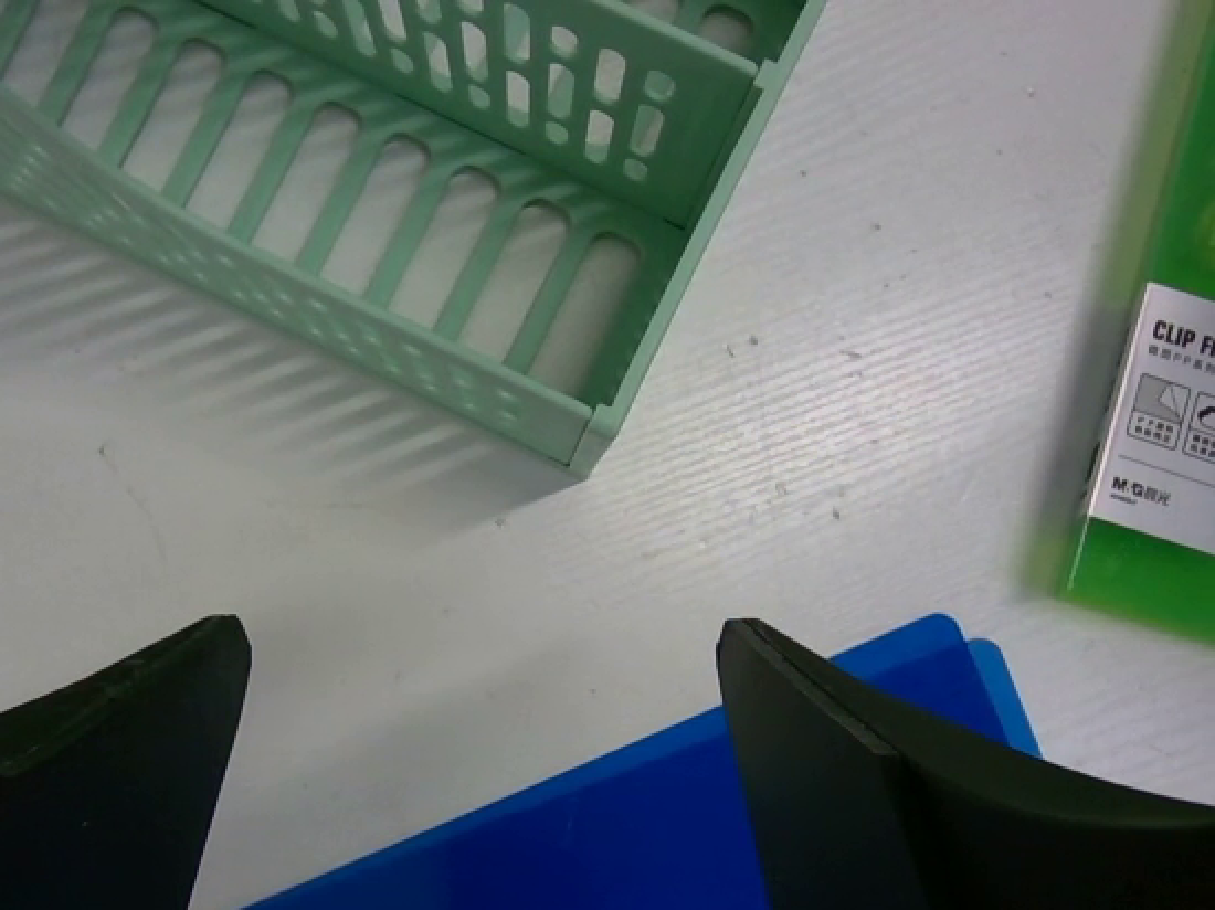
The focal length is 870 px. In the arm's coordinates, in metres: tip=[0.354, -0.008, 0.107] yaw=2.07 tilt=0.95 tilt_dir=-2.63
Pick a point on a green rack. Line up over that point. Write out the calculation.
Green rack: pixel (608, 120)
Going straight down, the gripper lands at: (500, 622)
Gap right in the picture ≈ 0.031 m
Gap up in the picture ≈ 0.131 m
Picture right, in the arm's axes = (cos(yaw), sin(yaw)) = (cos(2.07), sin(2.07)) = (-0.479, 0.878)
Picture up, in the arm's axes = (-sin(yaw), cos(yaw)) = (-0.878, -0.479)
Move = gap right * picture right + gap up * picture up = 0.031 * (-0.479, 0.878) + 0.131 * (-0.878, -0.479) = (-0.130, -0.036) m
Target = tip + move = (0.354, -0.008) + (-0.130, -0.036) = (0.224, -0.044) m
Length of the move = sqrt((-0.130)^2 + (-0.036)^2) = 0.135 m
Lined up already (within 0.02 m)? 0.135 >= 0.02, so no
